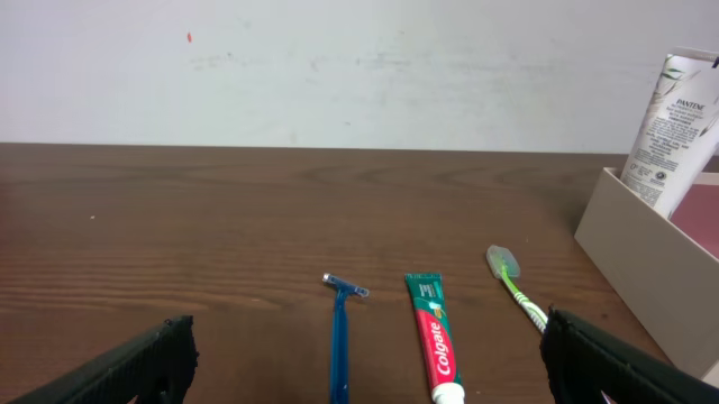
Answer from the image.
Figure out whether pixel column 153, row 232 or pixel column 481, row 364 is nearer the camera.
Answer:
pixel column 481, row 364
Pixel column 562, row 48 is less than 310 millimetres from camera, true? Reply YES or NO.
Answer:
NO
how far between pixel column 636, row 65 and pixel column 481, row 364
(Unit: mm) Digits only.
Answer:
567
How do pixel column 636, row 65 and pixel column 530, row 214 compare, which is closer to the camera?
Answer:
pixel column 530, row 214
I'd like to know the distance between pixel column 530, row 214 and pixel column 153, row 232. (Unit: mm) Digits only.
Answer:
453
